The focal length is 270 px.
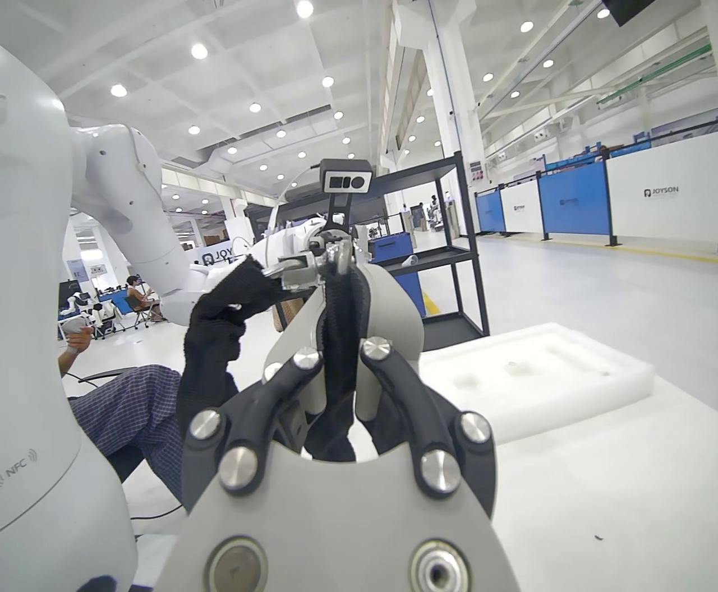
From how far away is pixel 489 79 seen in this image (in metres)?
5.340

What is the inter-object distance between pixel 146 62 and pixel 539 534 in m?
6.070

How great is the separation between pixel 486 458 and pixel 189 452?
0.242 feet

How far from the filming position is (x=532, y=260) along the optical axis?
3.332 m

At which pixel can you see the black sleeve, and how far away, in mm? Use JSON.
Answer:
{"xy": [338, 337], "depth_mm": 115}

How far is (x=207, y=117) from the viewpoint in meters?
5.352

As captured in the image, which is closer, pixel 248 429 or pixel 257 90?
pixel 248 429

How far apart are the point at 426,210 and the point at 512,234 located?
1.804 m

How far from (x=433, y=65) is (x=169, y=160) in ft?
19.166

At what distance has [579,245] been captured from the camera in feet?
11.311

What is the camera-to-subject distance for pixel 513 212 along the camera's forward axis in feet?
15.516

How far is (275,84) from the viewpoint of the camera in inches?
196.76

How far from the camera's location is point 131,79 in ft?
13.187

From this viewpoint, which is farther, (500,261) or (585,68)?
(585,68)

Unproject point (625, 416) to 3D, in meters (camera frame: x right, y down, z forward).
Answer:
(0.372, 0.170, 0.325)

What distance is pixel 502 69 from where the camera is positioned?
16.800 ft

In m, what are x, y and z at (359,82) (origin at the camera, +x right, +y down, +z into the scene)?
(0.269, -4.353, 5.513)

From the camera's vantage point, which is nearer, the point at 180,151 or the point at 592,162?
the point at 592,162
